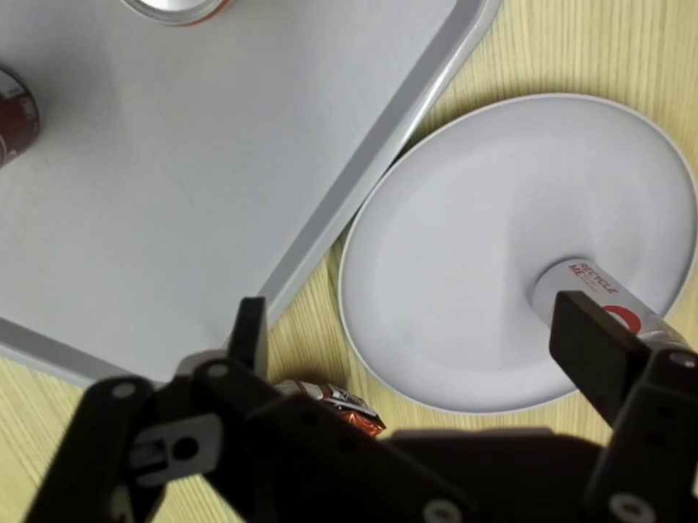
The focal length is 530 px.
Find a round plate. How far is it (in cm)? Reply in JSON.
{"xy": [546, 182], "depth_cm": 37.0}
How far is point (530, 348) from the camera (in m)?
0.437
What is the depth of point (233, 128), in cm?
33.9
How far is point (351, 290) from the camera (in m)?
0.392
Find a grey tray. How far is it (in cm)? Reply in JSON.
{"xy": [229, 124], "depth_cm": 33.7}
